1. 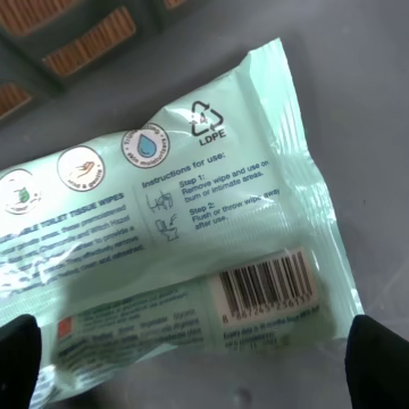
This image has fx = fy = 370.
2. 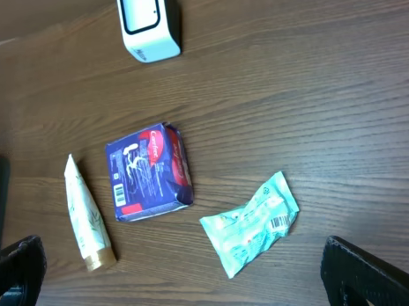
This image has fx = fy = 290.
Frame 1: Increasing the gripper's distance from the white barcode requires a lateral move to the left.
